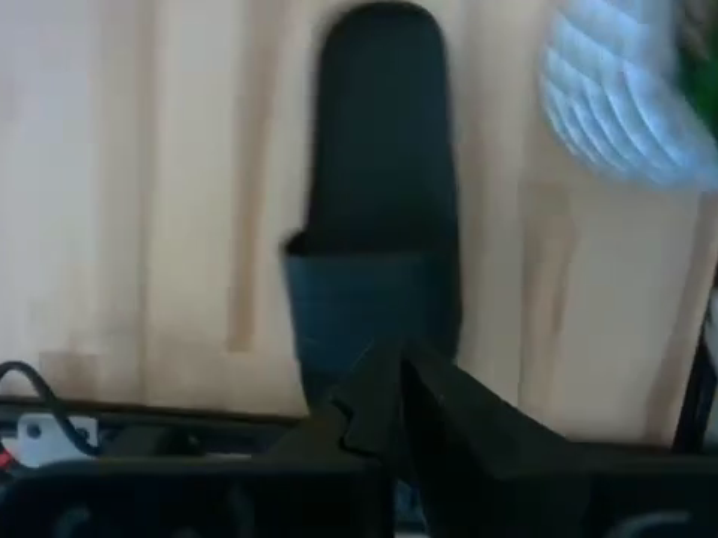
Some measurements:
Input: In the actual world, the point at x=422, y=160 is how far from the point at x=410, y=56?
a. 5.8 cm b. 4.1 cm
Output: a
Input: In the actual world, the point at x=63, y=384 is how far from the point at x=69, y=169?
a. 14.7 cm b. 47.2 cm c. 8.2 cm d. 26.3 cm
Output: a
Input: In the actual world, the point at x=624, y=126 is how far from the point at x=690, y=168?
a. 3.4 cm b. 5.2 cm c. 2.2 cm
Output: a
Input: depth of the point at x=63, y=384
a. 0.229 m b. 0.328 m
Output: b
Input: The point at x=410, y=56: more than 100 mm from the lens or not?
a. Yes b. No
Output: a
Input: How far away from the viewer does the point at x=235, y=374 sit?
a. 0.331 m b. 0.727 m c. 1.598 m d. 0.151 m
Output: a
